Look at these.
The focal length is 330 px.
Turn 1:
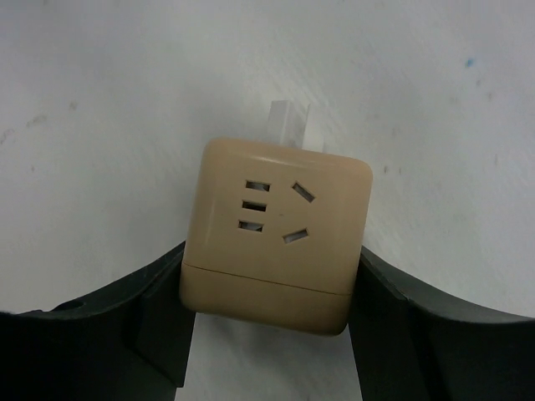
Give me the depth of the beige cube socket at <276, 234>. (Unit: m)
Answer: Around 0.103 m.
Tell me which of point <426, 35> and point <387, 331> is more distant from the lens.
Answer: Point <426, 35>.
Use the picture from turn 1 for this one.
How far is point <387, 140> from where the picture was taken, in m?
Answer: Around 0.153 m.
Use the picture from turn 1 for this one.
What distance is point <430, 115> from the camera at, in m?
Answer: Around 0.152 m.
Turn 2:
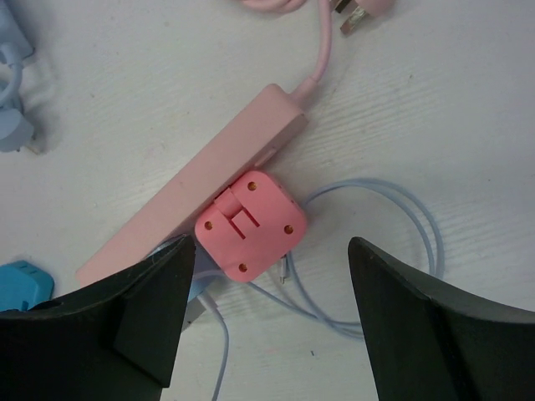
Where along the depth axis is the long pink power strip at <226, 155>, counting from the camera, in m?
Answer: Around 0.202 m.
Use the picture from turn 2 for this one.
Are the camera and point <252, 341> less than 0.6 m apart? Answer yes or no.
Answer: Yes.
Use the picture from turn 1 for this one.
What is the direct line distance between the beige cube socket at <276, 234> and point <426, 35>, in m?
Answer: Around 0.125 m.
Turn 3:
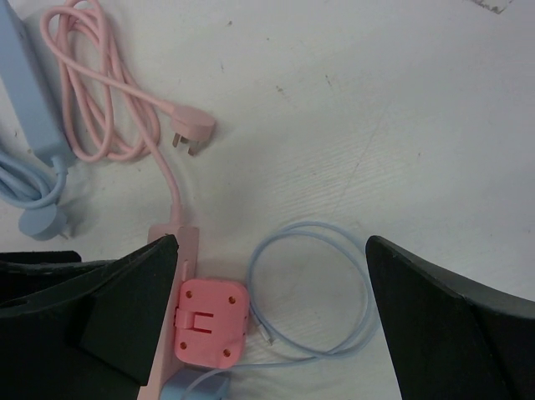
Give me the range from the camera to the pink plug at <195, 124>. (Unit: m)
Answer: Around 0.272 m.
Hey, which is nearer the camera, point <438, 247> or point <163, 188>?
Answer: Point <438, 247>.
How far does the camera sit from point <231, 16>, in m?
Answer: Around 0.300 m.
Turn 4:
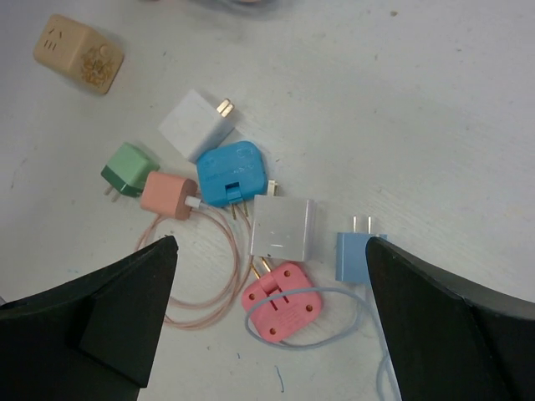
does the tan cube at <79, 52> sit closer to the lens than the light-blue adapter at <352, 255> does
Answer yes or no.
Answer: No.
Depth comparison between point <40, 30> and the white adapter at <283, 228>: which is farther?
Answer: Point <40, 30>.
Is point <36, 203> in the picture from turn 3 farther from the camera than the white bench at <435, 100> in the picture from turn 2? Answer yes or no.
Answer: Yes.
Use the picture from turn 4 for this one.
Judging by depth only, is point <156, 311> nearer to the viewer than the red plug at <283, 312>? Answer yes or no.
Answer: Yes.
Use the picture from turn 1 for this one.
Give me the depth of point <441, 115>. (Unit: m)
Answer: Around 0.151 m.
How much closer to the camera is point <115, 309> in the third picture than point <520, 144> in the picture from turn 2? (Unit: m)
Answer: 0.104 m.
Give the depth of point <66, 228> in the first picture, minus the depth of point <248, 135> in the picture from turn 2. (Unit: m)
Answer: -0.029 m.
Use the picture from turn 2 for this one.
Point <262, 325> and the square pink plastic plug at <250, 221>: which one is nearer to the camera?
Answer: The square pink plastic plug at <250, 221>.
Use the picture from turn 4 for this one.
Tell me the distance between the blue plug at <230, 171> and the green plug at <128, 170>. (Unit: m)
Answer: Around 0.109 m.
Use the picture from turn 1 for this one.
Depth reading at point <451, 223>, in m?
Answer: Around 0.149 m.
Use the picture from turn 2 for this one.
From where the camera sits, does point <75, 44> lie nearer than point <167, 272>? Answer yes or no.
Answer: No.
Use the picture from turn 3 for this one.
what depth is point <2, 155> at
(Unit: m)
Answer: Around 0.321 m.
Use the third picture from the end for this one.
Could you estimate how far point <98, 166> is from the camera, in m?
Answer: Around 0.284 m.
